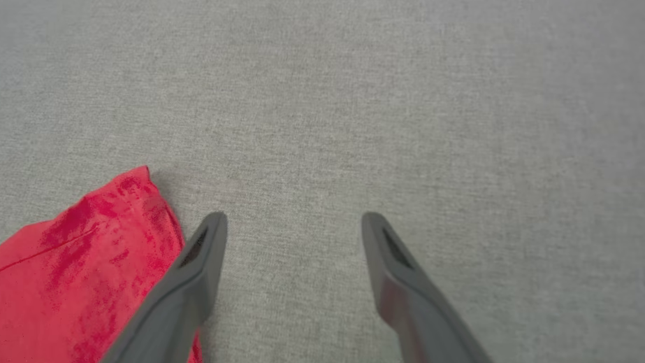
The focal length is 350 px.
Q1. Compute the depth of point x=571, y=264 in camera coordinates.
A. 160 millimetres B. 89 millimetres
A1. A

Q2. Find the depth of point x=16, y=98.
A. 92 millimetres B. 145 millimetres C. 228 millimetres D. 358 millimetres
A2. C

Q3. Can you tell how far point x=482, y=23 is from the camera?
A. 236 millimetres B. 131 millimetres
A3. A

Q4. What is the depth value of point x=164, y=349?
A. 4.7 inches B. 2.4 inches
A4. B

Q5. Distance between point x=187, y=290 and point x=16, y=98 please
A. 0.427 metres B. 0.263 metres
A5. B

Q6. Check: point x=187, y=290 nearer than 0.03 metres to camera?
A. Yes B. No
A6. B

